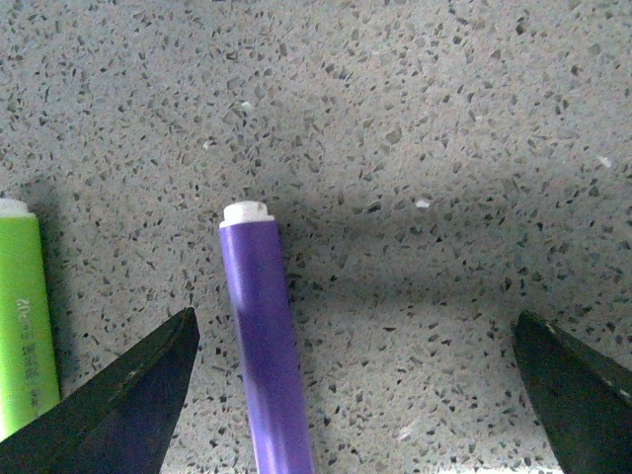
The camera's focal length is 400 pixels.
- Given 20 centimetres, is pixel (272, 267) nearer the camera than that?
- Yes
- What's the spatial distance between pixel (251, 279) and pixel (601, 247)? Reply in plain English.
- A string stretched from pixel (251, 279) to pixel (601, 247) would measure 8.9 centimetres.
- Depth reading at pixel (491, 314)? Reply in plain English.
- Pixel (491, 314) appears at a camera distance of 10.2 centimetres.
- How far is pixel (536, 338) to pixel (538, 410)? Reply in plain English.
- A straight line from pixel (536, 338) to pixel (538, 410) would be 1.7 centimetres long.
- How far away does pixel (33, 251) sit from the point where this was shot? Reply in plain English.
- From the lens, pixel (33, 251) is about 11.3 centimetres away.
